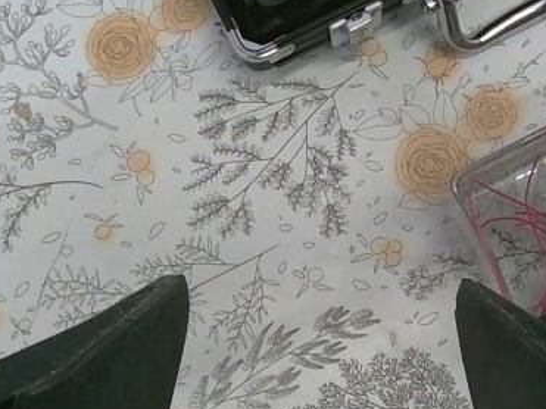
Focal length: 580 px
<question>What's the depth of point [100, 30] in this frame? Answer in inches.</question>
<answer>13.1 inches</answer>
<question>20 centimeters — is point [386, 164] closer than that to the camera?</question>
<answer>nope</answer>
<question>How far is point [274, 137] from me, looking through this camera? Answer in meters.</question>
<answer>0.312 meters</answer>
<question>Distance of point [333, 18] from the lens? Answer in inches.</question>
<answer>10.9 inches</answer>
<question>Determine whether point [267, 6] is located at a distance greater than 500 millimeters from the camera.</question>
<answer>nope</answer>
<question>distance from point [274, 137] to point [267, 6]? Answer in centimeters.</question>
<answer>6.6 centimeters</answer>
